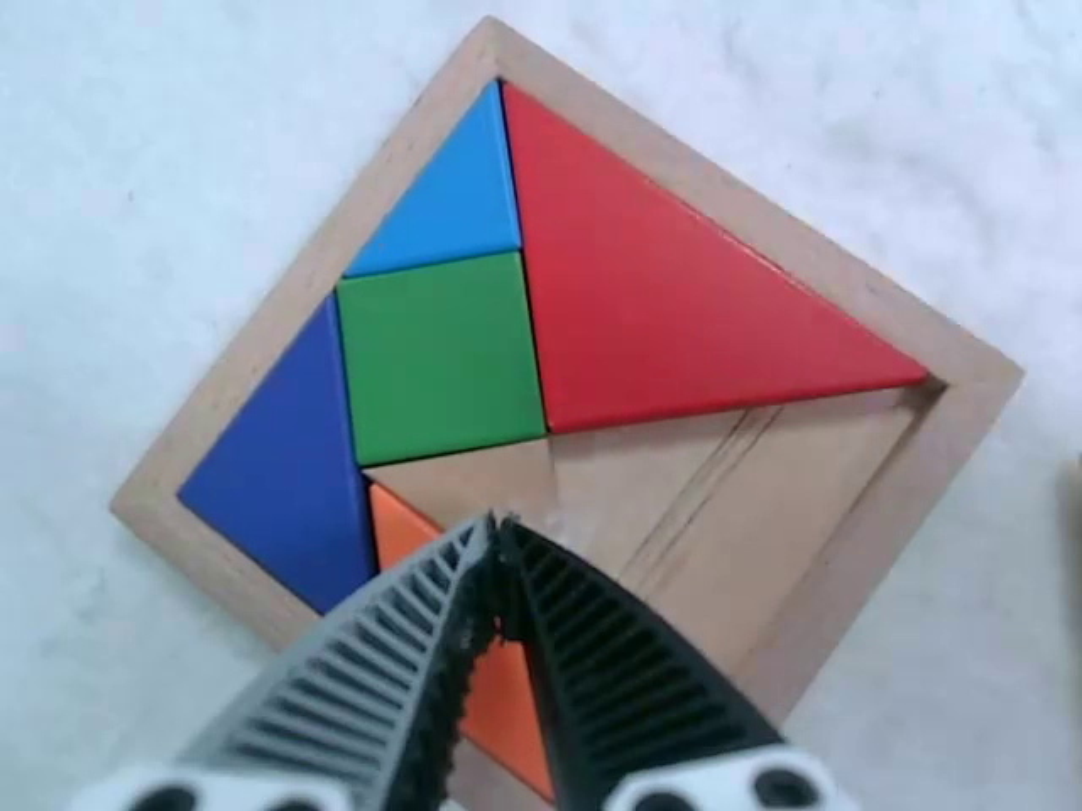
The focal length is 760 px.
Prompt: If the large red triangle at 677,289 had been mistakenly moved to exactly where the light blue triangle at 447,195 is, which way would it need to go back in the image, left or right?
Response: Right

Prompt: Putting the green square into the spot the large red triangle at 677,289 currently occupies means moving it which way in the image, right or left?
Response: Right

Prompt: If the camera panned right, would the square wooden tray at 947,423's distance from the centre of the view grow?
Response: No

